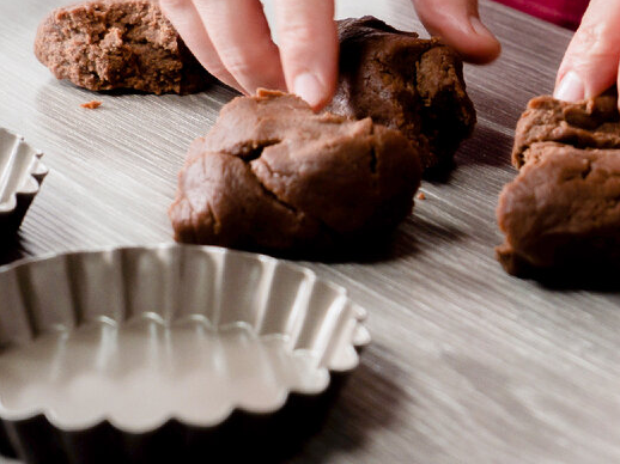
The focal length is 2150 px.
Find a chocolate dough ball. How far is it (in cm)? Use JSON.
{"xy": [293, 182], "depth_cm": 62.4}
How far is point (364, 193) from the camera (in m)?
0.622
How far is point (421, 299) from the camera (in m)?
0.612
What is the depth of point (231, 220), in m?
0.624
